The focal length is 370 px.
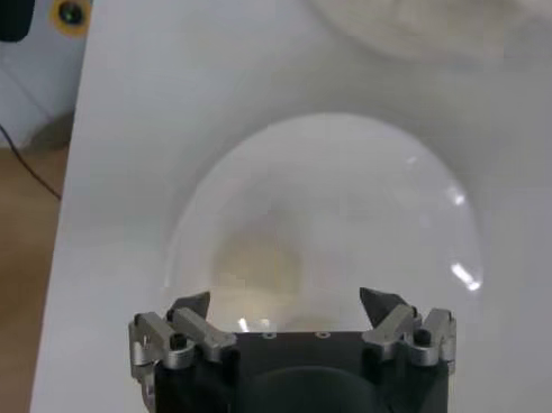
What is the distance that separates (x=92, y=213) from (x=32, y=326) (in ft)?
3.21

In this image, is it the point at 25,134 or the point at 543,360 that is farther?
the point at 25,134

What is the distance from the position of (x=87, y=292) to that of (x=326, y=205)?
22.9 centimetres

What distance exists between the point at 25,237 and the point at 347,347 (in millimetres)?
1154

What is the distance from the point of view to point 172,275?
320 millimetres

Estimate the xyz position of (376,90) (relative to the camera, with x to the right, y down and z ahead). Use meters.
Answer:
(0.098, -0.114, 0.366)

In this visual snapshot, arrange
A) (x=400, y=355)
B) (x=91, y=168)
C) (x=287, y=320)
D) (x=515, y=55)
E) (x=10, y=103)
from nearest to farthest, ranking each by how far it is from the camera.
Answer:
1. (x=400, y=355)
2. (x=91, y=168)
3. (x=287, y=320)
4. (x=515, y=55)
5. (x=10, y=103)

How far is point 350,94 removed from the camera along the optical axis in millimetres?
361

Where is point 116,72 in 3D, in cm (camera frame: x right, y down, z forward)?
(-13.7, -11.5, 31.8)

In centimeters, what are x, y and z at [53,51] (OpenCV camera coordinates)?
(-47.0, -32.8, 77.8)

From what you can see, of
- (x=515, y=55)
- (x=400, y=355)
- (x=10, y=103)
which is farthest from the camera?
(x=10, y=103)

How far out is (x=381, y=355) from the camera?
0.489 feet

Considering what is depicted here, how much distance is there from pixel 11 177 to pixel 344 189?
1.04m

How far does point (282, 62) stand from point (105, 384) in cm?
33.4

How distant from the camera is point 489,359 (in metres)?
0.41

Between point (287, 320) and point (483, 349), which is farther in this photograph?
point (483, 349)

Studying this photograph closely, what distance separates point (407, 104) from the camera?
1.226 ft

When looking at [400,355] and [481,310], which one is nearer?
[400,355]

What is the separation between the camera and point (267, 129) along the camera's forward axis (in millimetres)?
344

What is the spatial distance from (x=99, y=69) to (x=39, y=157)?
0.79m

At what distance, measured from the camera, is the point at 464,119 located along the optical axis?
0.39 m

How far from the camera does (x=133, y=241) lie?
0.33 metres

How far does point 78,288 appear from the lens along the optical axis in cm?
32.0
